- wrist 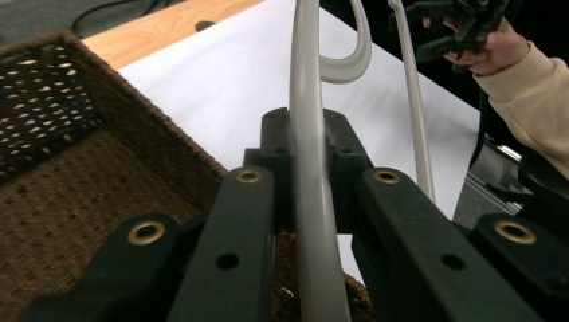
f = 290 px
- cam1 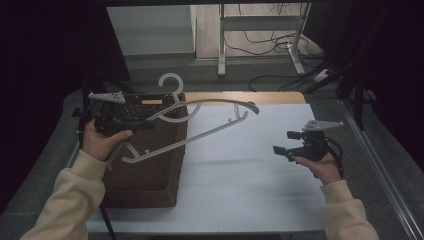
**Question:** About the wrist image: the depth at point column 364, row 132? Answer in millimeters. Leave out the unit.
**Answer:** 477

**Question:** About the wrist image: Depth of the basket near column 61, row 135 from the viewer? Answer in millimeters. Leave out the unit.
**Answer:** 318

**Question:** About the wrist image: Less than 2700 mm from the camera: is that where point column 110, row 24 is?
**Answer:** yes

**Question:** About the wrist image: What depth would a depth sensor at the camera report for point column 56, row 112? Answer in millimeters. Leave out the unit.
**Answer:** 299

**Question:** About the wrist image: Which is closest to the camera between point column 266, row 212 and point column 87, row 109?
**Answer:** point column 266, row 212

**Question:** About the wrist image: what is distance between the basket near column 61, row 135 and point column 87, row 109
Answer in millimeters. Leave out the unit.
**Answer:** 39

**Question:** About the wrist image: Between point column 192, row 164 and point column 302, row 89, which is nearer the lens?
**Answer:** point column 302, row 89

